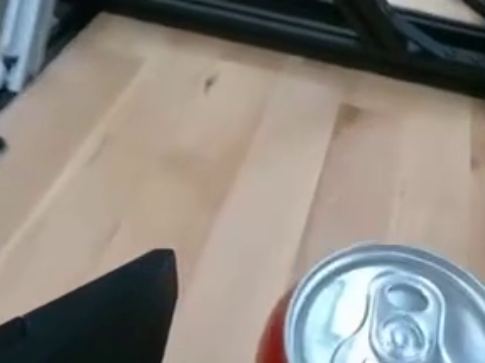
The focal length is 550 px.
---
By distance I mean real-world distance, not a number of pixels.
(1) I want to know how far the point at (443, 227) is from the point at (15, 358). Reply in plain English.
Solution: I get 27.1 centimetres.
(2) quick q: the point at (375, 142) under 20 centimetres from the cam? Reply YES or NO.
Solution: NO
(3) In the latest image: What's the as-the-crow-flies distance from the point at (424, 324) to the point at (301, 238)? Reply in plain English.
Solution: Roughly 17.1 centimetres in a straight line.
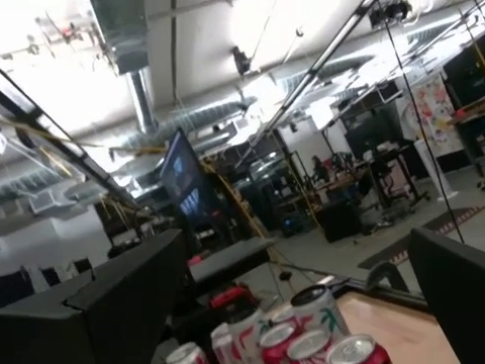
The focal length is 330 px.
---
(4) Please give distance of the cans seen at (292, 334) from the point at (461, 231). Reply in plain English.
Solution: About 337.4 centimetres, straight-line.
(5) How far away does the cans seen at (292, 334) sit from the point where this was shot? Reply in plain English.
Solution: Maybe 42.7 centimetres.
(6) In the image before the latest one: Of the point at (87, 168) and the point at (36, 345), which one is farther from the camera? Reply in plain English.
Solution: The point at (87, 168) is further.
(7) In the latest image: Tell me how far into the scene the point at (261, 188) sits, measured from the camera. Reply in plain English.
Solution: 539.1 centimetres.
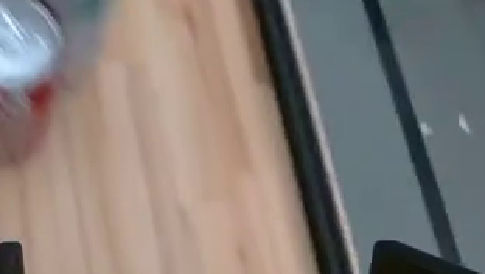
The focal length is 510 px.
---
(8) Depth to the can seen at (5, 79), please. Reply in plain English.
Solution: That's 23.8 centimetres.
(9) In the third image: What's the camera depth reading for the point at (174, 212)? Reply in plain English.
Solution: Approximately 38.4 centimetres.
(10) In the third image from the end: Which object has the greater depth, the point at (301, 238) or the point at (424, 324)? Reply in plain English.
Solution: The point at (301, 238) sits farther back.
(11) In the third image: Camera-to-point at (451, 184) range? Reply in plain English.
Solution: Maybe 172.1 centimetres.
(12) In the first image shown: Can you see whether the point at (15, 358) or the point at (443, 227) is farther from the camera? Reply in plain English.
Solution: The farther one is the point at (443, 227).
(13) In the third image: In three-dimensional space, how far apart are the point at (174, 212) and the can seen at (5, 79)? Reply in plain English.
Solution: I'd say 18.1 centimetres.
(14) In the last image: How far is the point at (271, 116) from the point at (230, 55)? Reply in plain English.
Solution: ~6.4 centimetres
